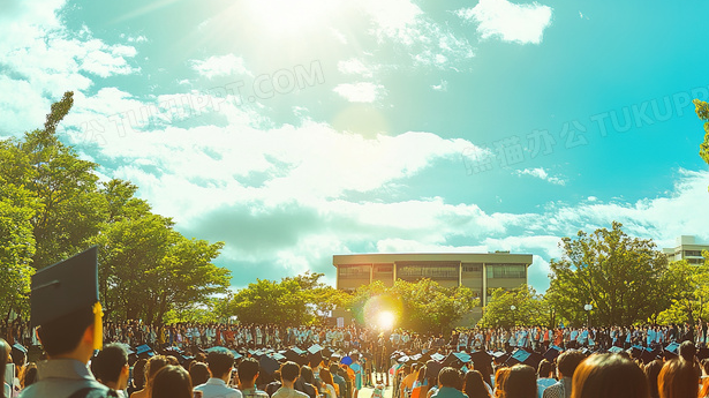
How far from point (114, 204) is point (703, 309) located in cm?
4798

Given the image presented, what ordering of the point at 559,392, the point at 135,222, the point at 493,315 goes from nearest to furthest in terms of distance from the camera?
the point at 559,392, the point at 135,222, the point at 493,315

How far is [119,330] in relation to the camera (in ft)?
112

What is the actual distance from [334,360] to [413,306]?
46721 mm

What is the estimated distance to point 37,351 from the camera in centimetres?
2981

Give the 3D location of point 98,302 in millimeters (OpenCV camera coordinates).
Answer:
(-907, 369, 2323)

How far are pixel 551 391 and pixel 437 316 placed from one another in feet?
189

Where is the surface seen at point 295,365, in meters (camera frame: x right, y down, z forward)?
(-0.80, 2.28, 8.86)

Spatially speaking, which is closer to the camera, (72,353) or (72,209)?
(72,353)

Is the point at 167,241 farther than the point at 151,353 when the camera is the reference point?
Yes

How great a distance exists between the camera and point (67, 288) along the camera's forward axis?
2.30 m

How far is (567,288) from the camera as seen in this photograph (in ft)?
178

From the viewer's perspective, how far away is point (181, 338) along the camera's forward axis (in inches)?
1498

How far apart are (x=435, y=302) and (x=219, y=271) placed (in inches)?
922

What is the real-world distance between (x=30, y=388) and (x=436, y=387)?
29.9ft

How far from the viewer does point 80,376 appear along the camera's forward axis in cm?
215

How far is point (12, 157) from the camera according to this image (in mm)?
40772

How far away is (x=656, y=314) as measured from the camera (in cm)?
5597

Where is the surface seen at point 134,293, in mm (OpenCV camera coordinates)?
(-15183, 6543, 45117)

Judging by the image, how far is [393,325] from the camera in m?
60.4

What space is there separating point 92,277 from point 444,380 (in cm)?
628

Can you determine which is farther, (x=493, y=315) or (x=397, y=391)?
(x=493, y=315)

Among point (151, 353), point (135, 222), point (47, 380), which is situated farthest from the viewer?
point (135, 222)
